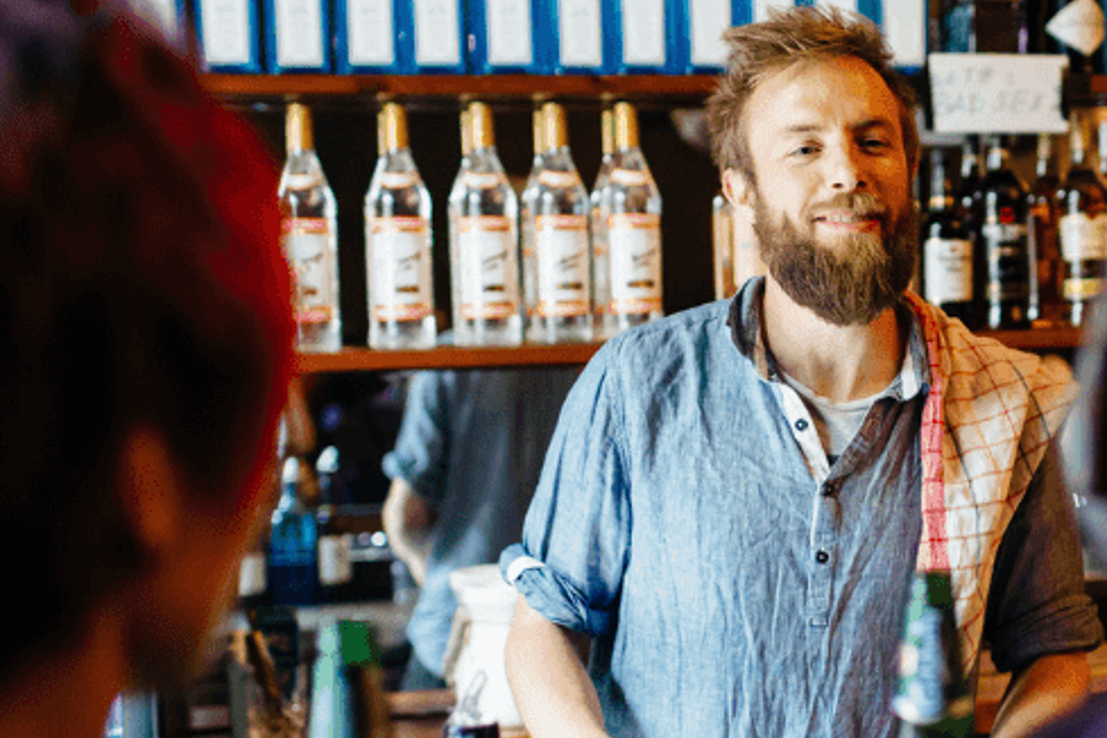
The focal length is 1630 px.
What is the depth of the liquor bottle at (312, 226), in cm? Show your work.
Edge pixels: (295, 102), (326, 350)
True size ≈ 36.9 cm
Size in the image = √((326 - 295)² + (350 - 102)²) = 250 px
Depth = focal length × true size / size in the image = 1630 × 36.9 / 250 = 240.6 cm
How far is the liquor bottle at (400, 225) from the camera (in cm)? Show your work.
Edge pixels: (395, 102), (401, 348)
True size ≈ 36.4 cm
Size in the image = √((401 - 395)² + (348 - 102)²) = 246 px
Depth = focal length × true size / size in the image = 1630 × 36.4 / 246 = 241.2 cm
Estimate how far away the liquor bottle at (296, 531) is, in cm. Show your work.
Edge pixels: (294, 457), (292, 606)
True size ≈ 24.7 cm
Size in the image = √((294 - 292)² + (606 - 457)²) = 149 px
Depth = focal length × true size / size in the image = 1630 × 24.7 / 149 = 270.2 cm
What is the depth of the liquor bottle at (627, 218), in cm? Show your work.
Edge pixels: (623, 101), (630, 327)
True size ≈ 33.9 cm
Size in the image = √((630 - 623)² + (327 - 101)²) = 226 px
Depth = focal length × true size / size in the image = 1630 × 33.9 / 226 = 244.5 cm
